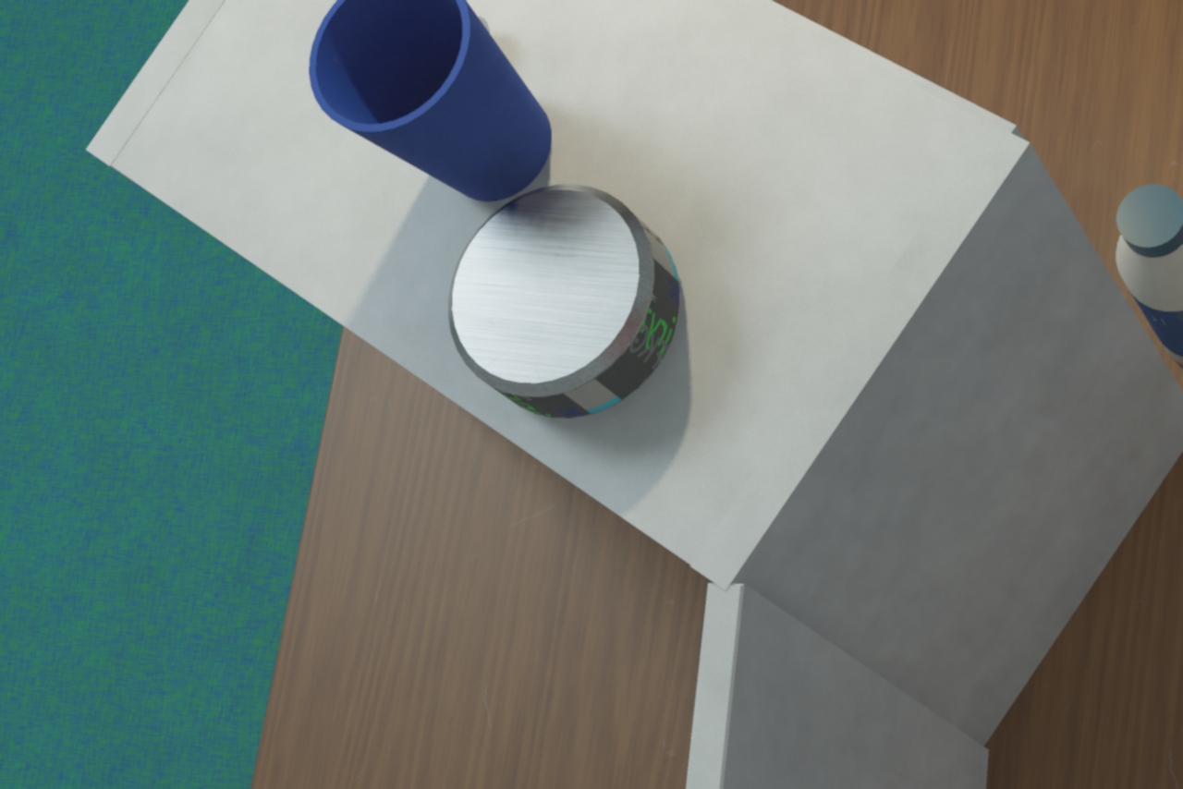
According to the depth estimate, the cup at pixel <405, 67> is 0.919 meters from the camera.
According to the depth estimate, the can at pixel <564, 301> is 0.868 meters from the camera.
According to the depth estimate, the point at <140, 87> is 1.034 meters from the camera.
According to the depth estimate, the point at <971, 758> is 1.105 meters from the camera.
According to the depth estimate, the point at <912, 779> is 1.021 meters from the camera.
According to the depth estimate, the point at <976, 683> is 1.085 meters from the camera.
